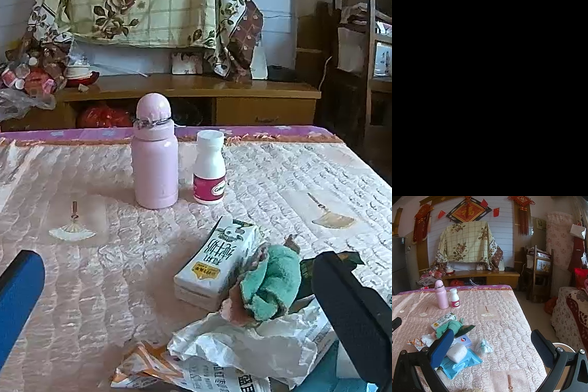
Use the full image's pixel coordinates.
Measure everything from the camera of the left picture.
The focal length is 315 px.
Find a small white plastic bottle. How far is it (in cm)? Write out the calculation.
Position in the image: (208, 167)
Endpoints: (210, 129), (210, 204)
Size in the image = 204 - 129 = 75 px
Physical size ≈ 11.3 cm
Depth = focal length * physical size / size in the image = 315 * 11.3 / 75 = 47.5 cm
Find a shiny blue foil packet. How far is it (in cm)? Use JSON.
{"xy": [329, 391], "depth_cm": 18.4}
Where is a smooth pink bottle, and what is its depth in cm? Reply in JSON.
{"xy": [154, 155], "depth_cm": 43.4}
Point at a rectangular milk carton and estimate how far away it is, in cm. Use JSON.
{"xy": [214, 262], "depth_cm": 31.2}
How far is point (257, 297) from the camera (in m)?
0.254
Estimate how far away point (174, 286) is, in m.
0.306
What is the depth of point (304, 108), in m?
1.464
